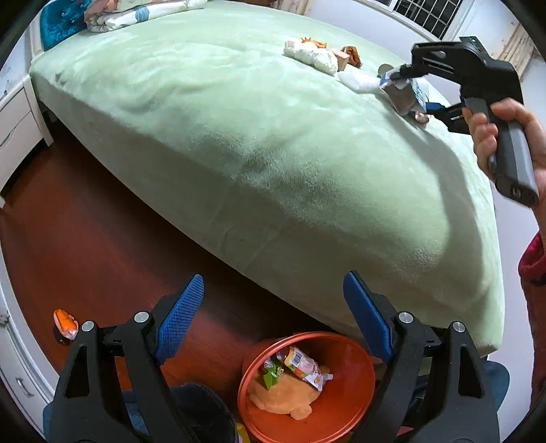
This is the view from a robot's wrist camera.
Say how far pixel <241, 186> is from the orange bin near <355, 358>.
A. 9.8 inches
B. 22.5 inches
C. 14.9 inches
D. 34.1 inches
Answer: C
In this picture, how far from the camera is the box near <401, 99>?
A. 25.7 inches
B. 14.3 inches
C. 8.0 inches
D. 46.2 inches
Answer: C
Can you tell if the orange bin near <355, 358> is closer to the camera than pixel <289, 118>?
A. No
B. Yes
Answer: A
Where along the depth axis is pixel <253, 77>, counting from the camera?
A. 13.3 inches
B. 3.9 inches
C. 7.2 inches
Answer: C
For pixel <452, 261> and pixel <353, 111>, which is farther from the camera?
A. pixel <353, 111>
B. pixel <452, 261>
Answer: A
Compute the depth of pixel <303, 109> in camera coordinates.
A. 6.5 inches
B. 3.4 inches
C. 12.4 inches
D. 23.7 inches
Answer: A
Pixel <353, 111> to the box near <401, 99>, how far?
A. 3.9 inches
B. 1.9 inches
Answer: A
